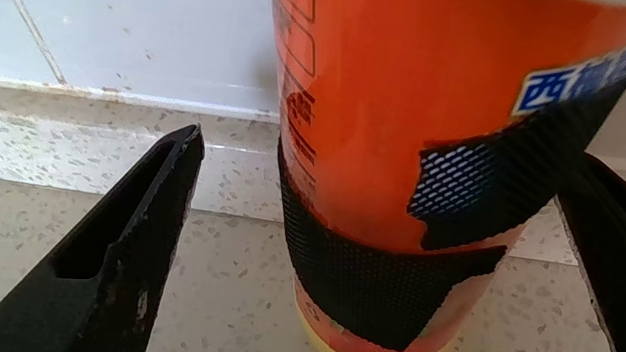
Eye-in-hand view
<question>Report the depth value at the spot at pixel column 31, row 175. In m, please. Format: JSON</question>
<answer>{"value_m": 0.199}</answer>
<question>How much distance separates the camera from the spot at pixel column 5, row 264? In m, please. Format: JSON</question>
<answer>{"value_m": 0.182}</answer>
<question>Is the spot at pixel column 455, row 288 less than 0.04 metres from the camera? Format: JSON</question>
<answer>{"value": false}</answer>
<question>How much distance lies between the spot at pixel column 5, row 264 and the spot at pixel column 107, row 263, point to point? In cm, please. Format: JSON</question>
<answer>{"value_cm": 13.5}</answer>
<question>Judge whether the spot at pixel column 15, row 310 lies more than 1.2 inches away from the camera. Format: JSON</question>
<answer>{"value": true}</answer>
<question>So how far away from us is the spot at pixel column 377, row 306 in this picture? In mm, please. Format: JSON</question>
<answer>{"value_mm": 96}</answer>
